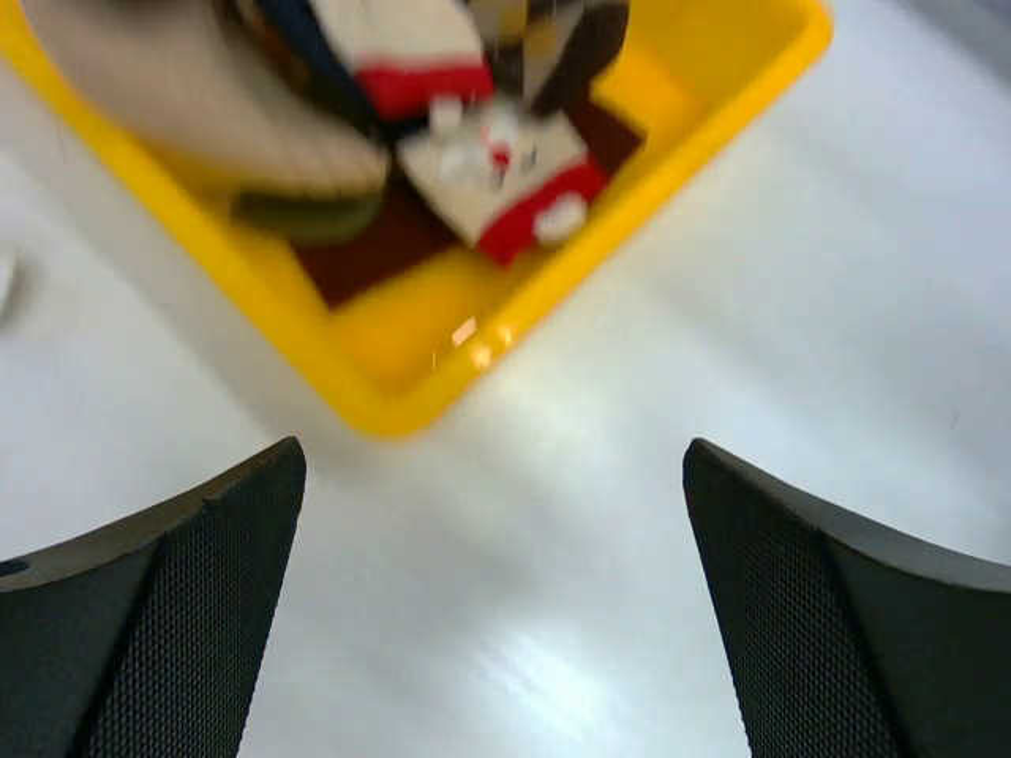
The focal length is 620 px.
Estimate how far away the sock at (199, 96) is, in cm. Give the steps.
Physical size ≈ 3.9 cm
Edges: (163, 146), (242, 39)
Size in pixels = √((242 − 163)² + (146 − 39)²) = 133 px
Distance from the camera = focal length × physical size / size in pixels = 620 × 3.9 / 133 = 18.2 cm
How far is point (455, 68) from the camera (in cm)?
22.5
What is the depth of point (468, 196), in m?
0.235
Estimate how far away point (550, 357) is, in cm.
25.8
